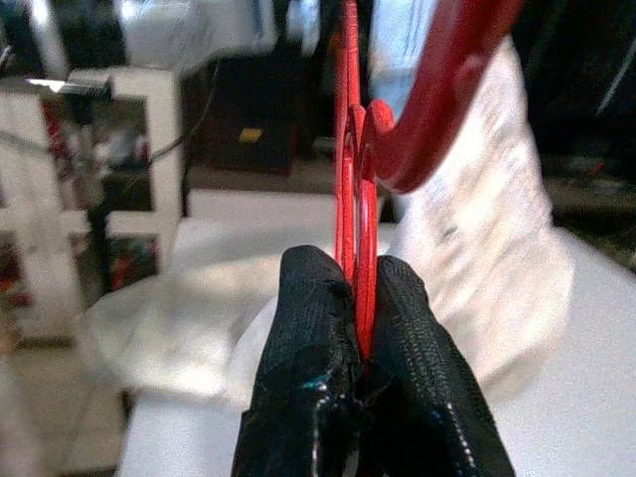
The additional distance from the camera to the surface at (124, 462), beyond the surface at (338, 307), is 21.0 cm.
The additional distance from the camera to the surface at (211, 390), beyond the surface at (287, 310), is 27.0 cm.
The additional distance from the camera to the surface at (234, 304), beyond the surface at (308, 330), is 37.3 cm.
